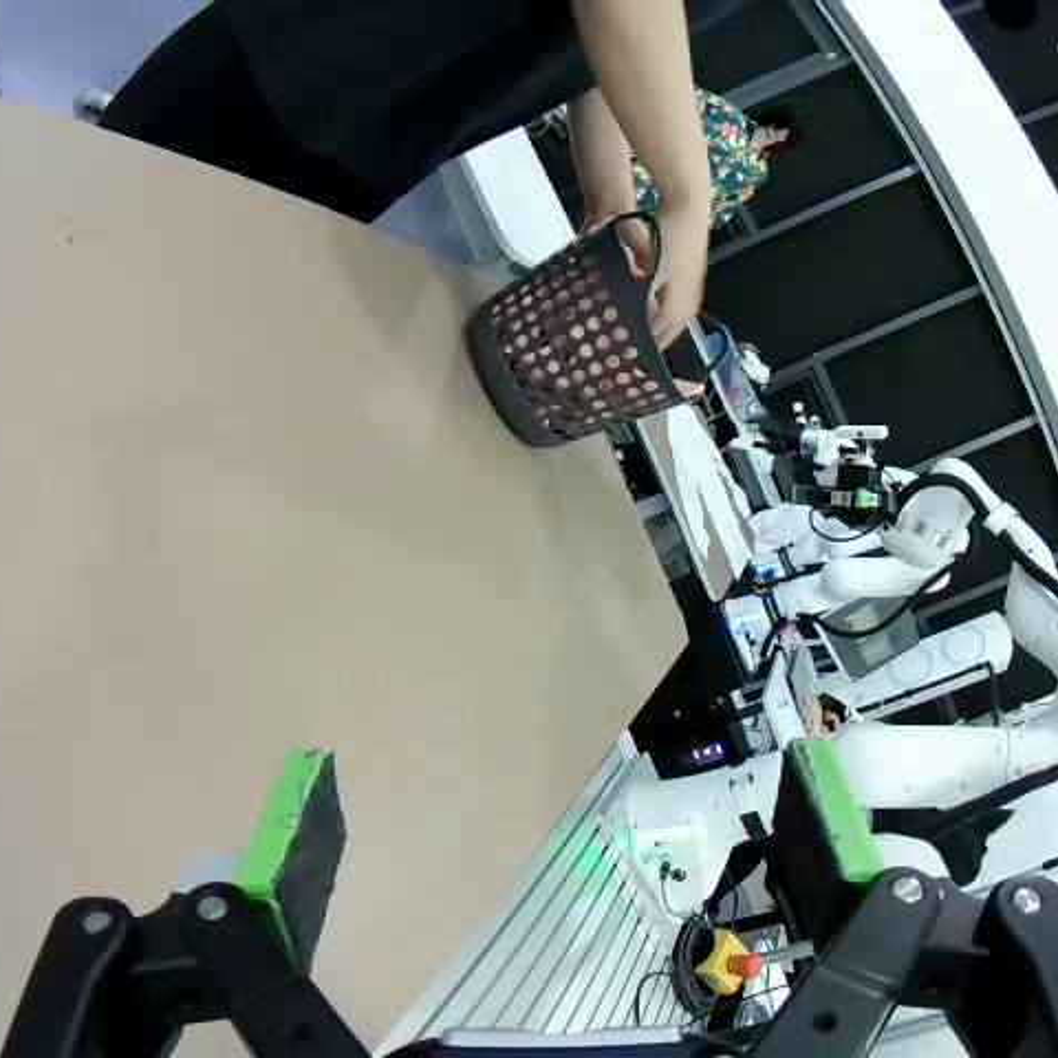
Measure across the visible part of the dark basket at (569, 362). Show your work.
Physical size: about 20.1 cm
Opposite edges: (553, 257), (608, 424)
Size in the image = sqrt((608 - 553)^2 + (424 - 257)^2) = 176 px
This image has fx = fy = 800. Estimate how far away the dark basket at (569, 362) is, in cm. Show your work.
Depth = focal length * physical size / size in the image = 800 * 20.1 / 176 = 91.4 cm
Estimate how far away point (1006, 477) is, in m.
4.598
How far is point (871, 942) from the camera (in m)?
0.089
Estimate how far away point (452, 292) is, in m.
0.906
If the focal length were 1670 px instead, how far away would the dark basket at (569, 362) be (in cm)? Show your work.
Depth = focal length * physical size / size in the image = 1670 * 20.1 / 176 = 190.7 cm
